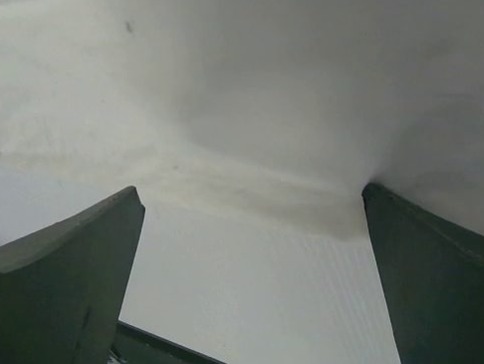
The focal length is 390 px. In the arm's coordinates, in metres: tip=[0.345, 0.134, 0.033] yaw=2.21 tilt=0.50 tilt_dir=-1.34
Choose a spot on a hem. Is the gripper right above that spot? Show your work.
Hem: pixel (277, 198)
Going straight down, the gripper lands at: (275, 163)
Offset right in the picture ≈ 0.001 m
Offset up in the picture ≈ -0.022 m
Picture right, in the arm's axes = (cos(yaw), sin(yaw)) = (cos(2.21), sin(2.21)) = (-0.597, 0.803)
Picture up, in the arm's axes = (-sin(yaw), cos(yaw)) = (-0.803, -0.597)
Move = offset right × picture right + offset up × picture up = 0.001 × (-0.597, 0.803) + (-0.022) × (-0.803, -0.597) = (0.017, 0.014) m
New position = tip + move = (0.345, 0.134) + (0.017, 0.014) = (0.362, 0.148) m
Distance to move = √(0.017² + 0.014²) = 0.022 m
Lined up (within 0.02 m)? 0.022 ≥ 0.02, so no
